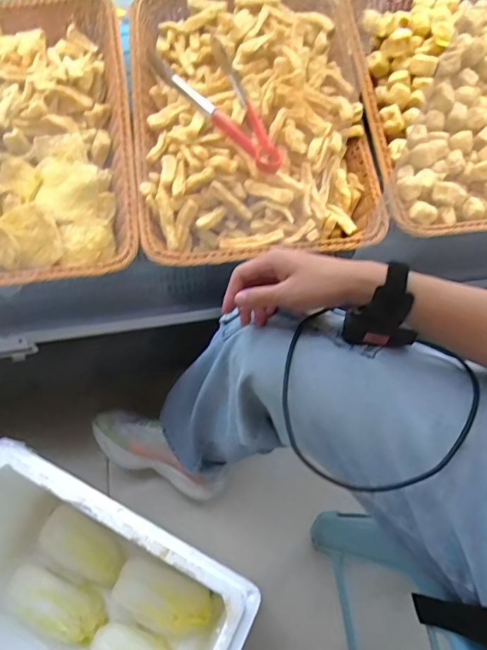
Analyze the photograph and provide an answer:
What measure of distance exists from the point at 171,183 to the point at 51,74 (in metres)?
0.239

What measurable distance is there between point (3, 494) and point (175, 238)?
54.4 centimetres

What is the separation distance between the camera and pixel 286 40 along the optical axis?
719 mm

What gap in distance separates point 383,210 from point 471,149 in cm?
23.3

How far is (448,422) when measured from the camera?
43.6 cm

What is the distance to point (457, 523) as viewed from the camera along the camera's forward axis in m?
0.436

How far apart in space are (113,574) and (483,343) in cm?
74.0

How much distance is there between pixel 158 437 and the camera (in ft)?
3.068

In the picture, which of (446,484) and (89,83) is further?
(89,83)

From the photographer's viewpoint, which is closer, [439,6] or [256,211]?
[256,211]

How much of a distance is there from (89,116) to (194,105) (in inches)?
6.34

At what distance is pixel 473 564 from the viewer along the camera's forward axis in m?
0.427

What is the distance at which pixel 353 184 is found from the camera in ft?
2.390

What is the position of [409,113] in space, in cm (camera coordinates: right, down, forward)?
(26.1, -33.3, 75.4)

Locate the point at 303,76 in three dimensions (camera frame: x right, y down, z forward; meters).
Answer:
(0.088, -0.360, 0.695)

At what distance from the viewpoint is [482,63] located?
0.802m

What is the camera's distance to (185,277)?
30.86 inches

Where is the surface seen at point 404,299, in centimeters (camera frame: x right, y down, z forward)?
(15.1, -2.3, 44.9)

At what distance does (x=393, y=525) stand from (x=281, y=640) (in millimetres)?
547

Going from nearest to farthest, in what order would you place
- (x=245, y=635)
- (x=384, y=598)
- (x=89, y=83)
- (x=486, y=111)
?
(x=245, y=635) → (x=89, y=83) → (x=486, y=111) → (x=384, y=598)

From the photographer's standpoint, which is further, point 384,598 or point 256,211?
point 384,598

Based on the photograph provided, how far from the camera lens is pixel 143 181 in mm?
664

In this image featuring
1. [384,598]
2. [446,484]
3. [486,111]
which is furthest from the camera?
[384,598]
